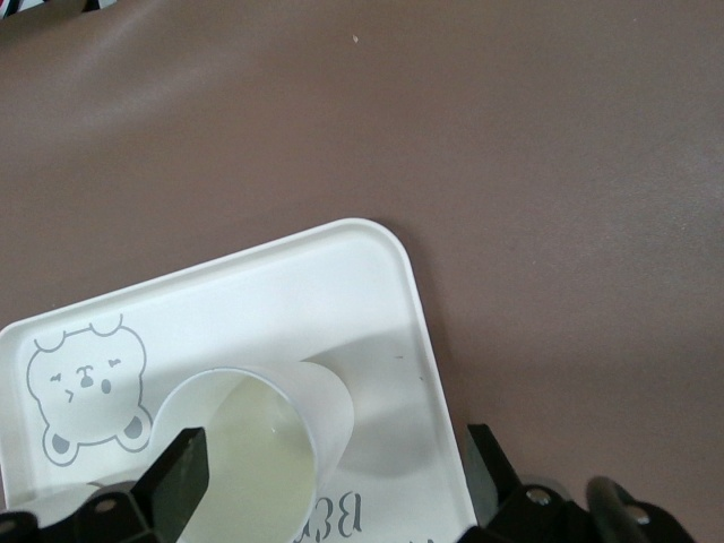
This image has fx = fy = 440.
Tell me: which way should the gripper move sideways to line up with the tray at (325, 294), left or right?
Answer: left
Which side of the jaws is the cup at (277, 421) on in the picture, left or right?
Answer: left
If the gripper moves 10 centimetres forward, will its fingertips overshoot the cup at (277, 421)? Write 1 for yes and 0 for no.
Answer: 1
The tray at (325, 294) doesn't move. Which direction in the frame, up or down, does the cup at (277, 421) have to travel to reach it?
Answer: up
